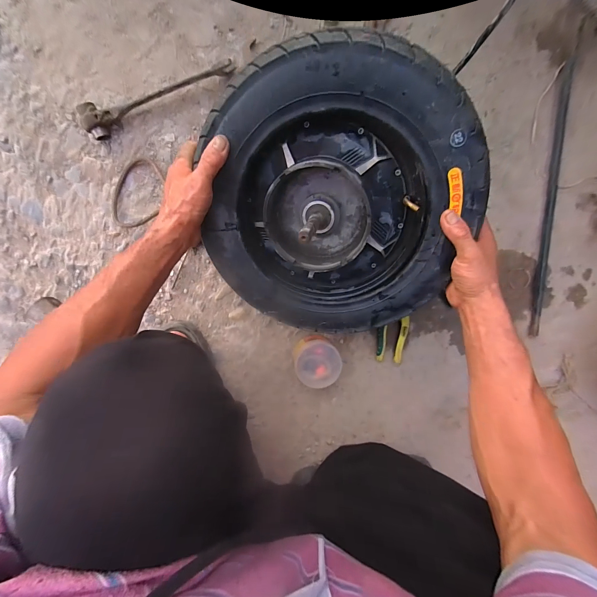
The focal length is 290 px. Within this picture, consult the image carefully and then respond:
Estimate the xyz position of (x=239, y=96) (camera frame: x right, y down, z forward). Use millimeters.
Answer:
(-64, -221, 314)

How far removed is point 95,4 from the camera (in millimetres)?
495

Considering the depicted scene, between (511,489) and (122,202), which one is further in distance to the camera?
(122,202)

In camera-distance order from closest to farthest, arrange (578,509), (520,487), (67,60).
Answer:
(578,509) → (520,487) → (67,60)

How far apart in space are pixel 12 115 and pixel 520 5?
933 mm

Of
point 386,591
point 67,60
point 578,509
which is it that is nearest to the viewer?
point 386,591

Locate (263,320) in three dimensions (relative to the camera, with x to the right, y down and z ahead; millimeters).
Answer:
(-69, 43, 564)

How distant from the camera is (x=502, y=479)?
29.6 centimetres

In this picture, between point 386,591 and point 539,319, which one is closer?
point 386,591

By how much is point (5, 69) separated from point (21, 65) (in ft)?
0.099

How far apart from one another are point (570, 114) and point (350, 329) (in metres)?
0.596

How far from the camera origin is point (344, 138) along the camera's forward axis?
0.344 m

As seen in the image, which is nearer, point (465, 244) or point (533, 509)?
point (533, 509)

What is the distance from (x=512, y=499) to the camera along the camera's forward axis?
28.5 cm

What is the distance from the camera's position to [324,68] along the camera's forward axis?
0.943 ft

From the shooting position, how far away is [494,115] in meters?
0.527

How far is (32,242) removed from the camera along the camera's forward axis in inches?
21.45

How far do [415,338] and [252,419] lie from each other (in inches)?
14.43

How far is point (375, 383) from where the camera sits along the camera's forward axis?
580 mm

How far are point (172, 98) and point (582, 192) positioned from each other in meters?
0.785

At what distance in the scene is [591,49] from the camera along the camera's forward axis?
518mm

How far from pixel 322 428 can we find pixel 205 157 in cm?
51.6

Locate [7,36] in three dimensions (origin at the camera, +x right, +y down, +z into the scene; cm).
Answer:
(-51.1, -46.0, 50.2)
